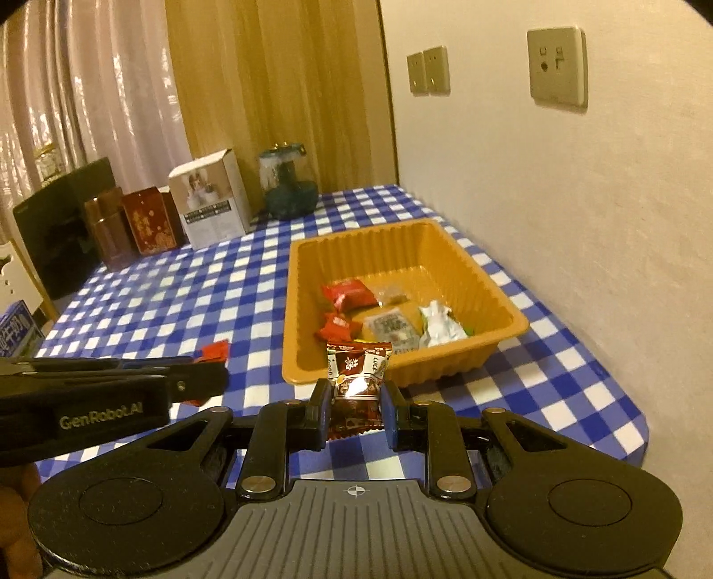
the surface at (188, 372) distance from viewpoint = 0.13 m
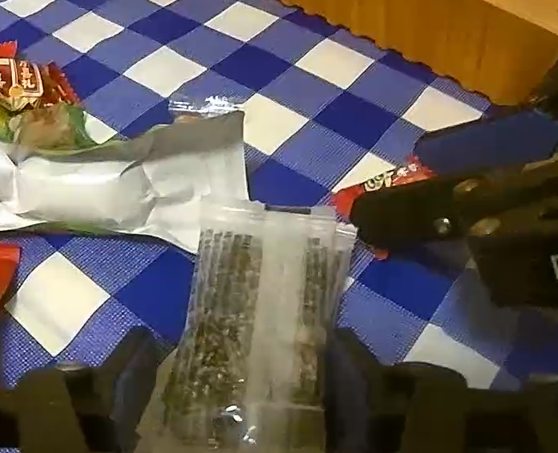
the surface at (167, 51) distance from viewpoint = 0.27 m
